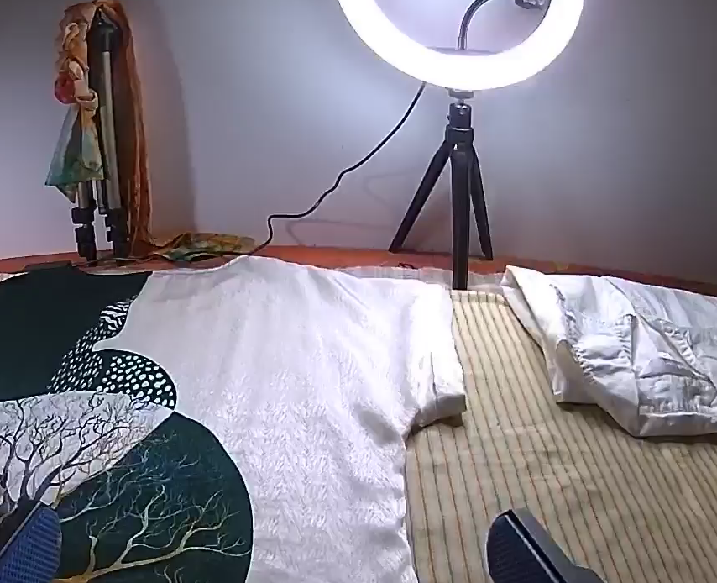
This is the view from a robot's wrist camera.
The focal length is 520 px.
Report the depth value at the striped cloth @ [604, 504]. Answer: 11.4 inches
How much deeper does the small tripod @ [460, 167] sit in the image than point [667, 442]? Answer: 8.3 inches
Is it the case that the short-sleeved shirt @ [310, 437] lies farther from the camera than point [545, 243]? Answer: no
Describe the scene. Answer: A short-sleeved top with a dark tree design on one side lies spread on a striped cloth, with a folded white garment to its right. Behind them, a lit ring light stands on a black tripod, and another stand draped with colourful fabric is at the left against a pale wall.
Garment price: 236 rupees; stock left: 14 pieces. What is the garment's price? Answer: The garment's price is 236 rupees.
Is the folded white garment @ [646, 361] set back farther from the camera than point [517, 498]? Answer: yes
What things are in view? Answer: In view are a patterned top, a folded white garment, a striped cloth, a lit ring light on a tripod, a black cable, a stand draped with fabric, and the gripper's tips.
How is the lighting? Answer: Bright at the ring light, dimmer around the edges.
